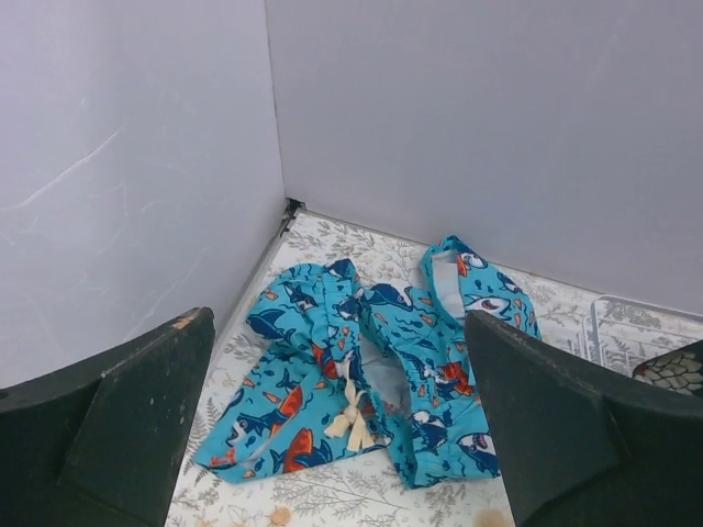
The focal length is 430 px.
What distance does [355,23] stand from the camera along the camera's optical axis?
1.621ft

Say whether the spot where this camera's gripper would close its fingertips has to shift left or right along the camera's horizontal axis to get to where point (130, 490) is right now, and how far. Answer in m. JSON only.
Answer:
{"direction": "left", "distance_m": 0.045}

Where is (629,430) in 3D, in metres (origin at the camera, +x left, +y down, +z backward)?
(-0.044, 0.025, -0.065)

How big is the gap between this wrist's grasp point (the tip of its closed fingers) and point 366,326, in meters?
0.43

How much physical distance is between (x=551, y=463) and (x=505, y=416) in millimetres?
25

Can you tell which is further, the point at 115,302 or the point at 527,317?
the point at 527,317

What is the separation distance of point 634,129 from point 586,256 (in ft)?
0.69

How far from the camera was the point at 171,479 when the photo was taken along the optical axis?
0.381 ft

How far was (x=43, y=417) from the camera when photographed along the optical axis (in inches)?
2.61

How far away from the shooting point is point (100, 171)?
34.1 centimetres

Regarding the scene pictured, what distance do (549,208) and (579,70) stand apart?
0.634ft

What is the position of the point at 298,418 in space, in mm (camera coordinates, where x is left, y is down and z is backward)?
(55, 186, -529)

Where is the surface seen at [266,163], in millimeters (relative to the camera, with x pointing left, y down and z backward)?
(114, -156, -644)

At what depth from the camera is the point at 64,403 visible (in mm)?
72

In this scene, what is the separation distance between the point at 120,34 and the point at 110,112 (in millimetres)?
57

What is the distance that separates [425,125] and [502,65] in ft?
0.39

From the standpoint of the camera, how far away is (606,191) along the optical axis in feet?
1.81

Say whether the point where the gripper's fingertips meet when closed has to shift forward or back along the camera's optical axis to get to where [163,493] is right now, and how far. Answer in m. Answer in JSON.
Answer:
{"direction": "back", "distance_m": 0.039}

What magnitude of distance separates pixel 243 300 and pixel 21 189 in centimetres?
41.6

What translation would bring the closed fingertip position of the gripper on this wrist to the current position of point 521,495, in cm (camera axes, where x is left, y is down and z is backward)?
(-4.5, 3.8, 4.5)

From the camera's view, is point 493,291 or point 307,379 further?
point 493,291

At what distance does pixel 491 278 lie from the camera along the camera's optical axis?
634 mm

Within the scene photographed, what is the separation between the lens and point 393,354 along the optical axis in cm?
55.2

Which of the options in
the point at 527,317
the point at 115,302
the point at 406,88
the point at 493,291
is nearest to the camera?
the point at 115,302

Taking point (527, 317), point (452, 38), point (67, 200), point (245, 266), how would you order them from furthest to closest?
point (245, 266), point (527, 317), point (452, 38), point (67, 200)

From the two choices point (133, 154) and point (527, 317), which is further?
point (527, 317)

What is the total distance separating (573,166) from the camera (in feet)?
1.77
